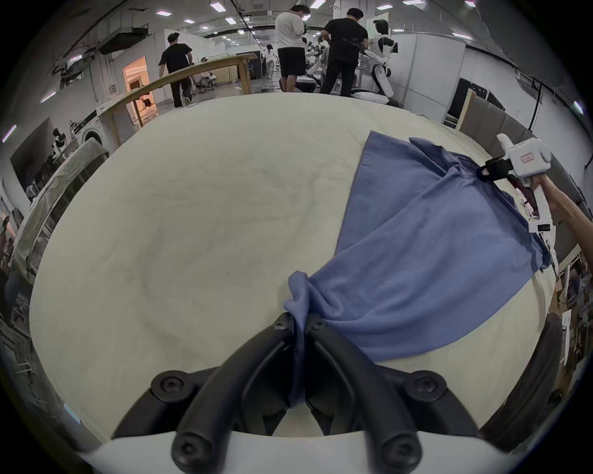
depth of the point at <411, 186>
Around 24.0 centimetres.

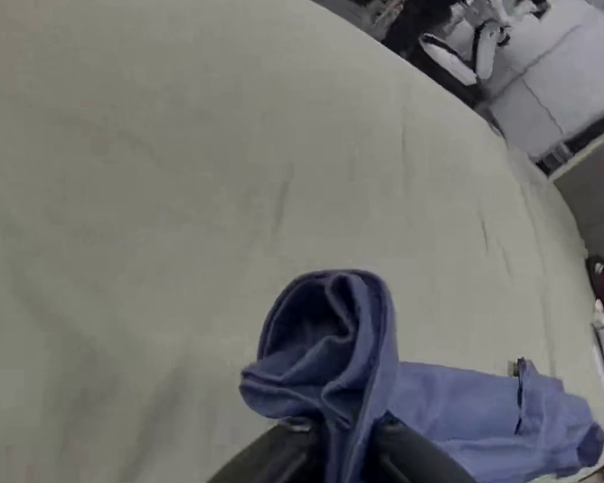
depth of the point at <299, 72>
Around 53.9 centimetres.

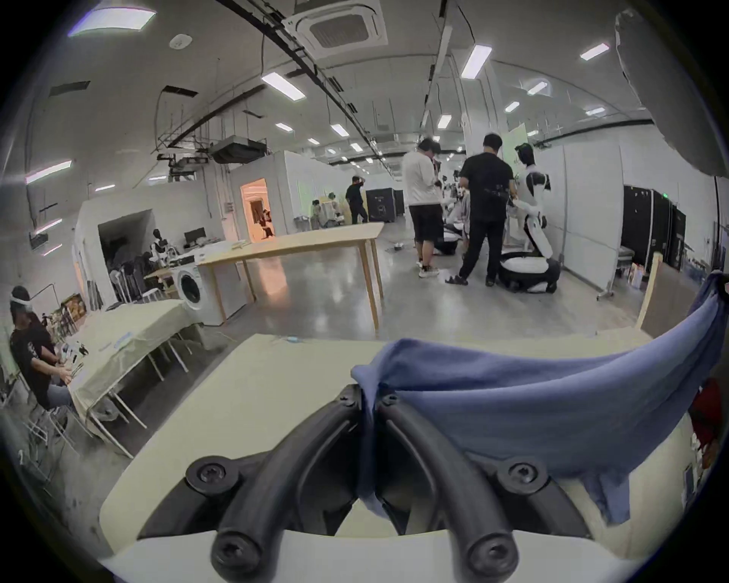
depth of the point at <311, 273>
Around 340.6 centimetres.

